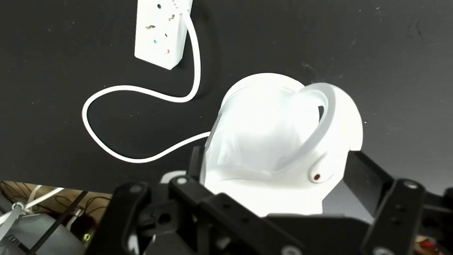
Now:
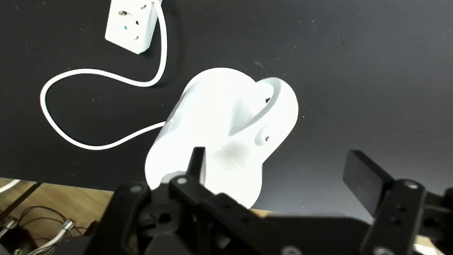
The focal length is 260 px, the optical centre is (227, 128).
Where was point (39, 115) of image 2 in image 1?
[83, 131]
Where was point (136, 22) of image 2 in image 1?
[165, 35]
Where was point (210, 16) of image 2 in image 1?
[247, 17]
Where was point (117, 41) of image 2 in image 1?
[147, 58]
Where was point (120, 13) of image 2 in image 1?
[148, 28]
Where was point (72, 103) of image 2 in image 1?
[112, 119]
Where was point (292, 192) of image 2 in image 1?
[351, 203]
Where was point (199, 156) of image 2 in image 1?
on the gripper
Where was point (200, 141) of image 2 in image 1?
[245, 182]
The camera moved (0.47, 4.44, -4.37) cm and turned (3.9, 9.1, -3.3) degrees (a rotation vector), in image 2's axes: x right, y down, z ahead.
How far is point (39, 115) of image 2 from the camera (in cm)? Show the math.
In image 1: (83, 131)
Lens distortion: small
Corrected for the turn = (83, 131) rotated by (-3.9, -9.1, 3.3) degrees = (22, 140)
Shift in y = 140 − 115 = 25 px
Pixels from centre = 140 − 128 = 12 px
Depth = (focal length × move down − pixels from centre × move ahead) ÷ shift = (260 × 4.44 − 12 × (-4.37)) ÷ 25 = (1154.4 − (-52.44)) ÷ 25 = 1206.84 ÷ 25 = 48.3 cm
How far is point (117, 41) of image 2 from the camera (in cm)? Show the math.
In image 1: (147, 58)
Lens distortion: small
Corrected for the turn = (147, 58) rotated by (-3.9, -9.1, 3.3) degrees = (105, 67)
Shift in y = 67 − 41 = 26 px
Pixels from centre = 67 − 128 = -61 px
Depth = (focal length × move down − pixels from centre × move ahead) ÷ shift = (260 × 4.44 − (-61) × (-4.37)) ÷ 26 = (1154.4 − 266.57) ÷ 26 = 887.83 ÷ 26 = 34.1 cm
